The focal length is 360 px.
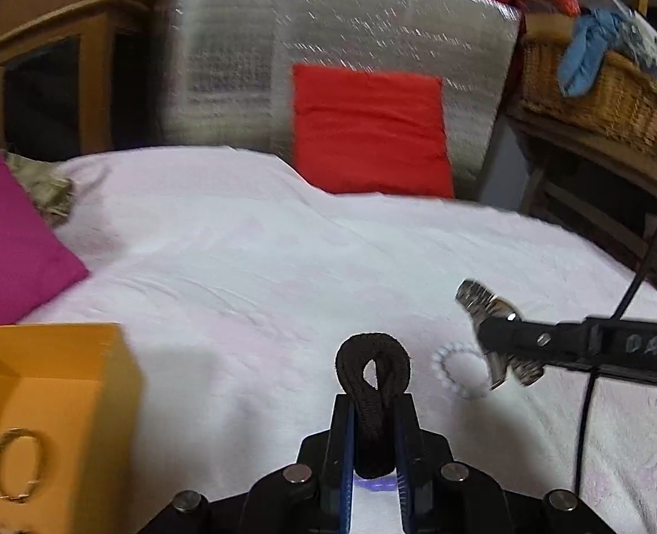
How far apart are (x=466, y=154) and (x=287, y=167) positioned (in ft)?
2.215

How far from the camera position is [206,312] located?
331mm

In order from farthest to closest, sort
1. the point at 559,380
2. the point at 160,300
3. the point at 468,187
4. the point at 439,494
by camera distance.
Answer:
the point at 468,187, the point at 160,300, the point at 559,380, the point at 439,494

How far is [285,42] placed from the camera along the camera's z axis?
2.716ft

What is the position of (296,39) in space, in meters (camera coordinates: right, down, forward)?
(-0.103, -0.624, 0.824)

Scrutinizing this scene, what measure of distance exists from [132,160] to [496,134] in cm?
106.4

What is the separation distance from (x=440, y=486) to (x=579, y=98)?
0.922 m

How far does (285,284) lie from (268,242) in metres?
0.116

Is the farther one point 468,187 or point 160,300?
point 468,187

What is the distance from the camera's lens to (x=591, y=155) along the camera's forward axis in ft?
2.228

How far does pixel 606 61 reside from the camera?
530mm

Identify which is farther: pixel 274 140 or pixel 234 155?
pixel 274 140

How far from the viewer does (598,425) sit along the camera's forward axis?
0.235 meters

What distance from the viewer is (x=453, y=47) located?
85.6cm

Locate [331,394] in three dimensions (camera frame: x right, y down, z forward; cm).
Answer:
(0.2, 10.0, 26.8)

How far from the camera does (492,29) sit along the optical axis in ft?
2.664

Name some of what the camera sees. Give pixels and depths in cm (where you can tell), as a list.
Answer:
- open orange box (43, 344)
- black fabric hair tie (373, 373)
- bed (264, 275): 40.9 cm
- gold bangle (18, 464)

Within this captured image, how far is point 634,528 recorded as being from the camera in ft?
0.457
